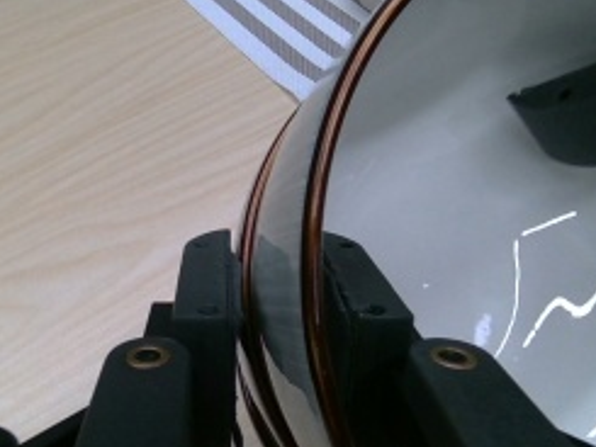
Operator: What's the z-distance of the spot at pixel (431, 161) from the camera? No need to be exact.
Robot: The depth is 13 cm.
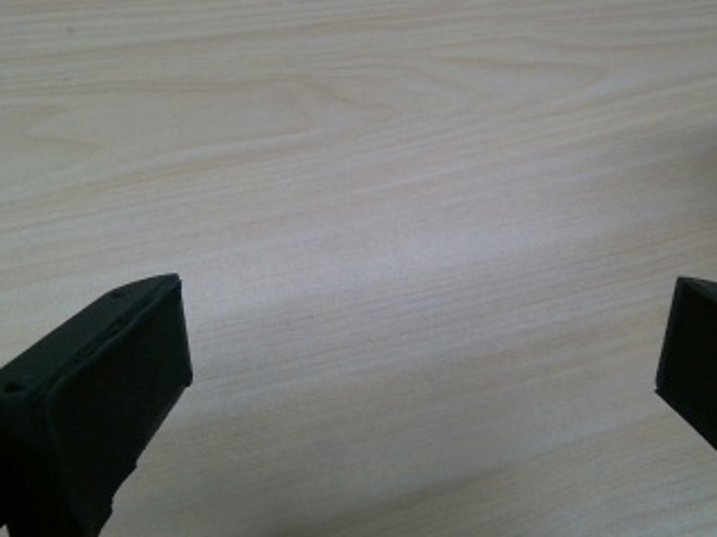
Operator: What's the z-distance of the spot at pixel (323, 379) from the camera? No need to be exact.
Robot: The depth is 13 cm.
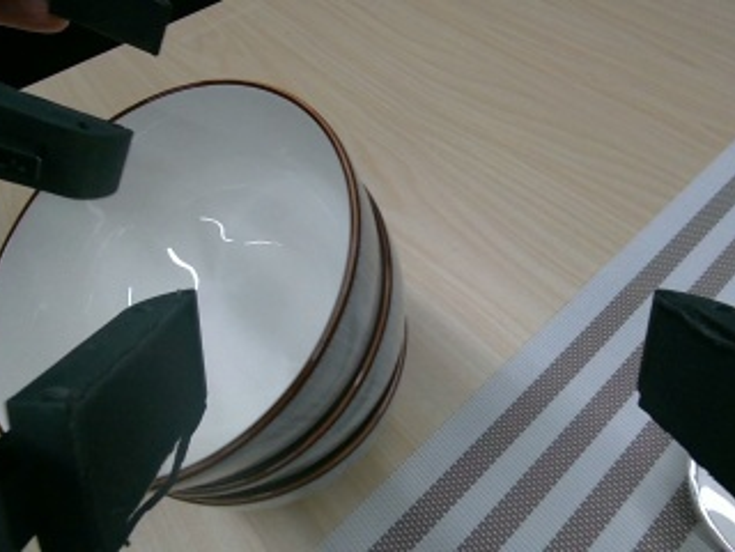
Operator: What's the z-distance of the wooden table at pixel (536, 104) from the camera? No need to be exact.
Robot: The depth is 34 cm.
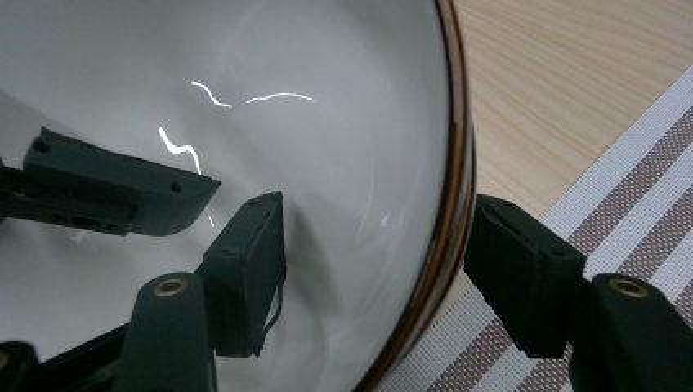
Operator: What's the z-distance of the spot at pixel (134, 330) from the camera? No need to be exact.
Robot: The depth is 5 cm.
